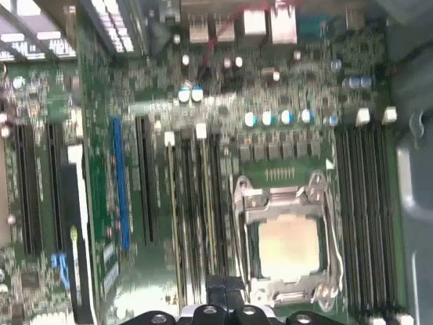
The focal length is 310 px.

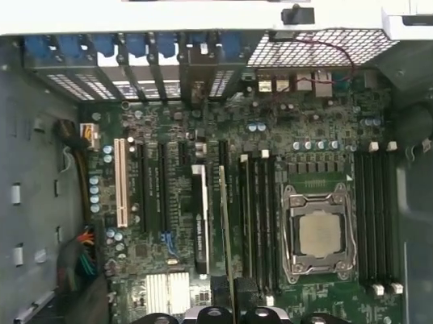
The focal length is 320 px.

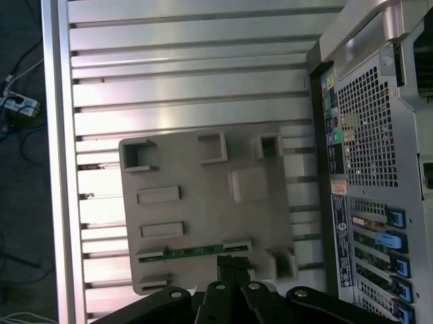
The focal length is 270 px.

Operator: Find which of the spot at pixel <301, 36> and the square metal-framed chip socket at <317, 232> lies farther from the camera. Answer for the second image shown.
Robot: The square metal-framed chip socket at <317, 232>.
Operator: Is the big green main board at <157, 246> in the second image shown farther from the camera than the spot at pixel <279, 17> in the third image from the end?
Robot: Yes.
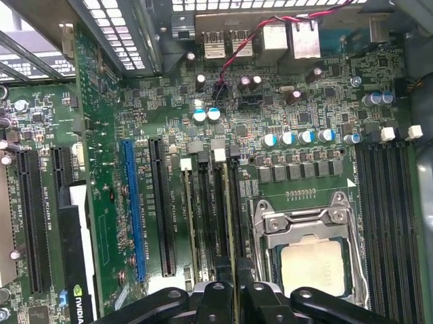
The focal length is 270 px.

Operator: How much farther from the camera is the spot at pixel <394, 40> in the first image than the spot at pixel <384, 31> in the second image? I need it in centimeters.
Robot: 3.9 cm.
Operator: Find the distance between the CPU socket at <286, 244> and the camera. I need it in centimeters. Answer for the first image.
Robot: Around 22.0 cm.
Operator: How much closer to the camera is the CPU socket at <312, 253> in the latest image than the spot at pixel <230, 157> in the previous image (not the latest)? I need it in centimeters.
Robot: 17.6 cm.
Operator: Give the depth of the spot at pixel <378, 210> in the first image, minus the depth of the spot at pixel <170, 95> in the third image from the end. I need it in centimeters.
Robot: -7.7 cm.
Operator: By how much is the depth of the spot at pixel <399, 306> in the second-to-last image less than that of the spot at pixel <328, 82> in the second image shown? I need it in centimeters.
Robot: 7.8 cm.
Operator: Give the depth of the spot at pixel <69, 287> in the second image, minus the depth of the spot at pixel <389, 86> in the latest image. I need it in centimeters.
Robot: 4.8 cm.
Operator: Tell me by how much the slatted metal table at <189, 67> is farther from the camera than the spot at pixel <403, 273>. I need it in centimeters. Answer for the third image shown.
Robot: Around 14.6 cm.
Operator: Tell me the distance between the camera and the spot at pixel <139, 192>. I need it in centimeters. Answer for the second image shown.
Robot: Around 31.8 cm.
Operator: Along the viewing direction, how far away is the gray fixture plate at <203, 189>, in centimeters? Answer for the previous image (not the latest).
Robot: Around 35.4 cm.
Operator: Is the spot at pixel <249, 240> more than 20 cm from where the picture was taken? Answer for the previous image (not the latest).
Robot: Yes.
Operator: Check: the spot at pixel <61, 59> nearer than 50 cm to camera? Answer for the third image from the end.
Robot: Yes.
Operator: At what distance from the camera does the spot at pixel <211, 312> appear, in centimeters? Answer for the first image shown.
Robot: Around 11.6 cm.
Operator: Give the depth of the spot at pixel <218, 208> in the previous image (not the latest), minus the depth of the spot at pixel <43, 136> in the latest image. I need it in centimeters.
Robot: 18.0 cm.
